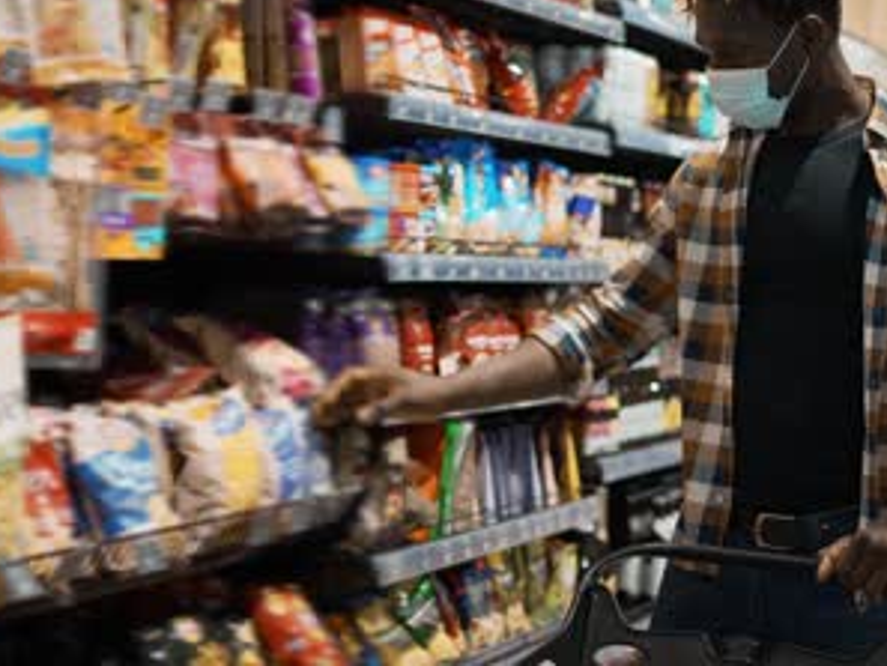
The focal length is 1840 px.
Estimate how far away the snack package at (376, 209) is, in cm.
336.3
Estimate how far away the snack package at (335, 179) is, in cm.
305.7
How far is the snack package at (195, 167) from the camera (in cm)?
287.1
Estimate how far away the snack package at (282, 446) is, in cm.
278.1
